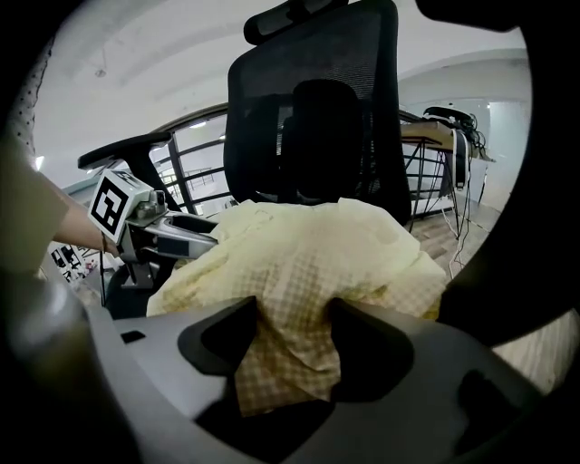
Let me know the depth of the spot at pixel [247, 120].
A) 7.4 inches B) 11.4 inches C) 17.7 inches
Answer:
B)
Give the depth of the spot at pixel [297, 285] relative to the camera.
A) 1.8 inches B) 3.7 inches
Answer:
B)
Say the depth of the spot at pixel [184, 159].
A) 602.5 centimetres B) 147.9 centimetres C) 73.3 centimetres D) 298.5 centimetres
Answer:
C)
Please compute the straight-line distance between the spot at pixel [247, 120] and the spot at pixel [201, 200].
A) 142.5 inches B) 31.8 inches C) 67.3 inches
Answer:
B)
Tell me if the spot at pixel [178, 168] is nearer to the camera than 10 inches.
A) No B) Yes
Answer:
A)
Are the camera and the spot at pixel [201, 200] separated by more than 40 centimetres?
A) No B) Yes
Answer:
B)
